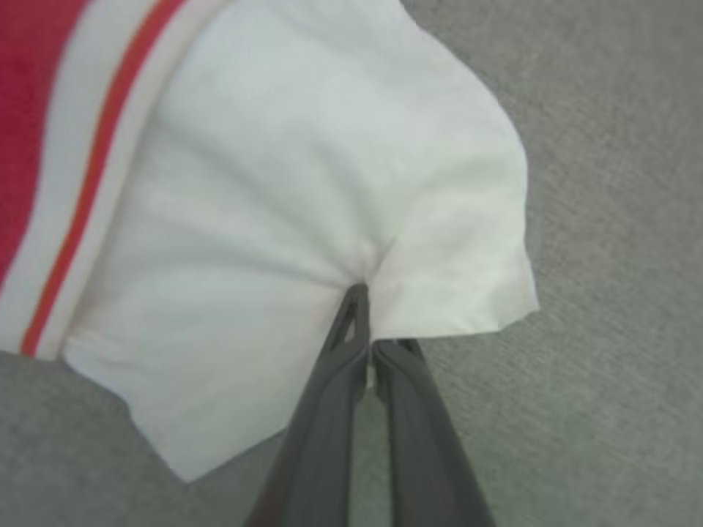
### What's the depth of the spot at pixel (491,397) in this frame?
0.096 metres

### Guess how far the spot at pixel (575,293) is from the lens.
0.099 metres

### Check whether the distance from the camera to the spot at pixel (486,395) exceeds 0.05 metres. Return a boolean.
true

